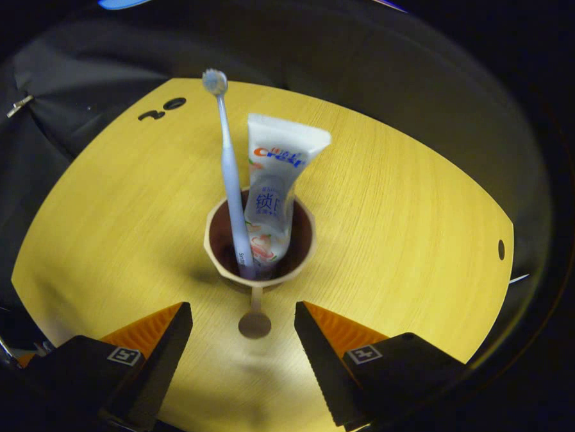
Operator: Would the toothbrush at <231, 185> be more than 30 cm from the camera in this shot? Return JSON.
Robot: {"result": false}
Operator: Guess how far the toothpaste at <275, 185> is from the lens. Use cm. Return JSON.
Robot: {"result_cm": 13.2}
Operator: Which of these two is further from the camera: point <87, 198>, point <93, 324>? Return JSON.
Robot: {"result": "point <87, 198>"}
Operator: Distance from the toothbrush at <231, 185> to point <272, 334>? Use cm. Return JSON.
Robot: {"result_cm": 20.0}
